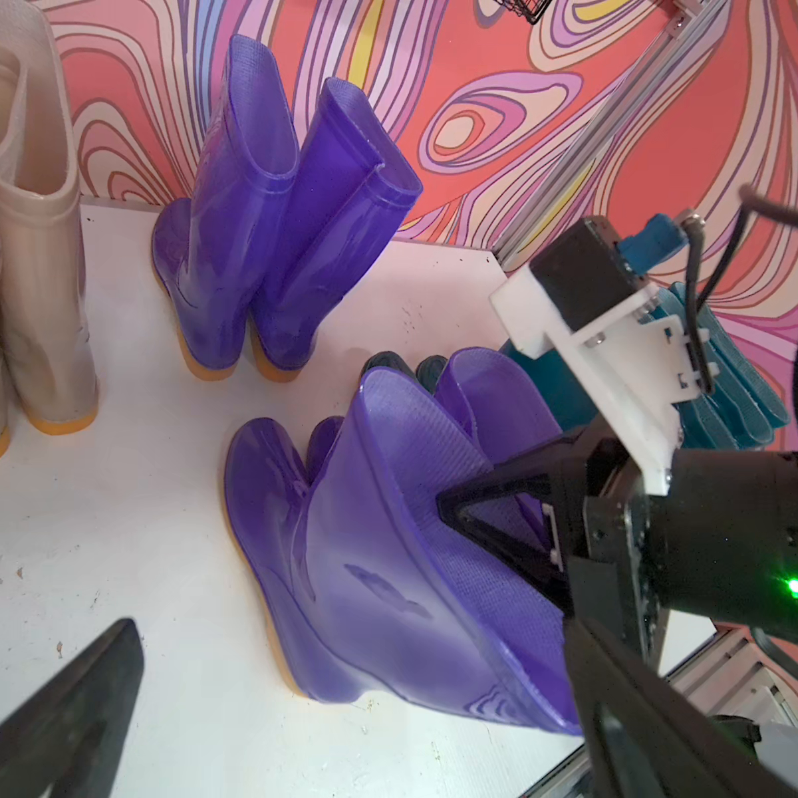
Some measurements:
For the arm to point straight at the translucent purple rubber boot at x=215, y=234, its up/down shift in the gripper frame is 3.3cm up.
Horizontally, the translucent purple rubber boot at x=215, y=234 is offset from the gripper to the left.
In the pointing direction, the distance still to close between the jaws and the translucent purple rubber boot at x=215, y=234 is 30.5cm.
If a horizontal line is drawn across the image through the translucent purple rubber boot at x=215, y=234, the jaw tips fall below it.
